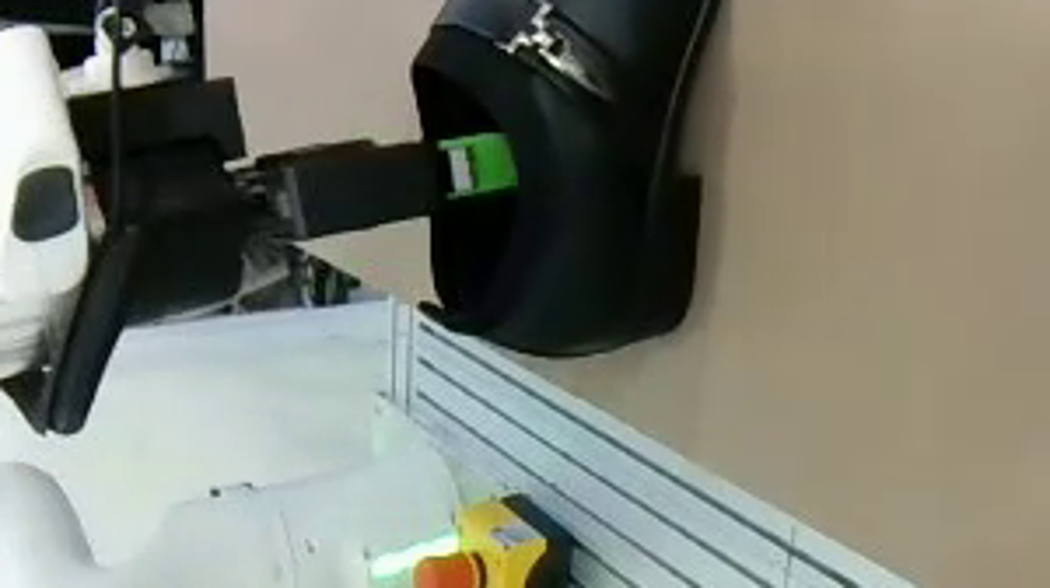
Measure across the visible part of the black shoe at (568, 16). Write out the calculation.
Actual span ≈ 10.0 cm
Edges: (446, 3), (703, 32)
Span in the image = √((703 - 446)² + (32 - 3)²) = 259 px
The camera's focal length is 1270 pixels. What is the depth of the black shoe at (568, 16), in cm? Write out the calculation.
Distance from the camera = focal length · actual span / span in the image = 1270 · 10.0 / 259 = 49.0 cm
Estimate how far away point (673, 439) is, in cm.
54.8
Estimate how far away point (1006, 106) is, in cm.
36.9
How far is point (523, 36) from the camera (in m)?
0.452
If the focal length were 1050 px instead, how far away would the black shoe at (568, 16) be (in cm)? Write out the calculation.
Distance from the camera = focal length · actual span / span in the image = 1050 · 10.0 / 259 = 40.5 cm
